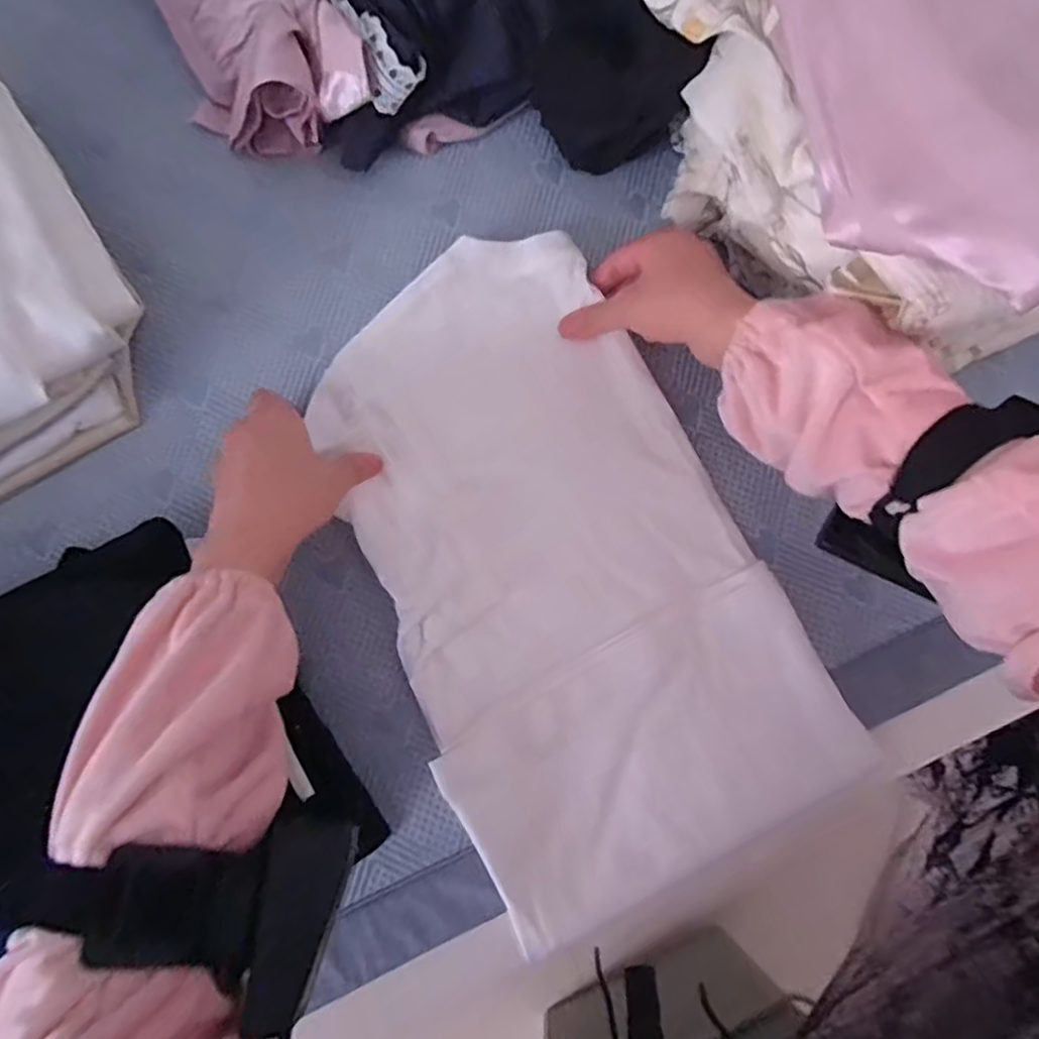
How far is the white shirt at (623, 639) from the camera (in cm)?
40.0
